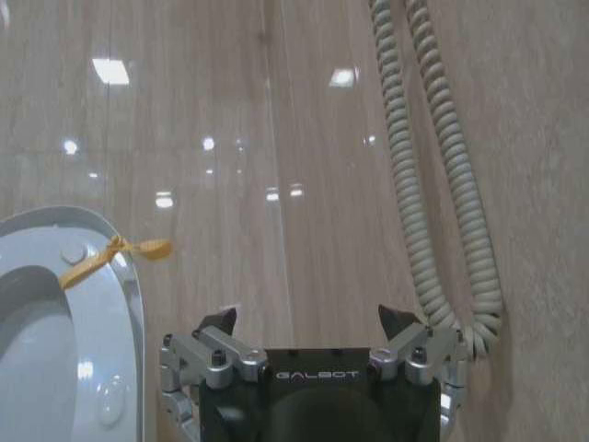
The spot at column 182, row 217 farther than the coiled hose seen at column 465, row 184 by in mm?
Roughly 634 mm
Find the depth of the spot at column 262, row 43. Report lengths in mm.
Roughly 1015 mm
Give me the depth of the spot at column 454, row 342. Report lengths in mm.
Roughly 152 mm
The spot at column 49, row 338 or the spot at column 447, row 85, which one's closer?
The spot at column 447, row 85
Check which of the spot at column 130, row 312 and the spot at column 109, row 63 is farther from the camera.
The spot at column 109, row 63
Between the spot at column 109, row 63 and the coiled hose seen at column 465, row 184, what's the distance in mm?
Roughly 1028 mm
Please give distance of the spot at column 49, row 338 from the spot at column 454, row 342. Report lengths in mm.
Roughly 596 mm
Estimate the distance that separates the spot at column 447, row 85 and the spot at column 182, row 217. Report lengths in mm.
Roughly 756 mm
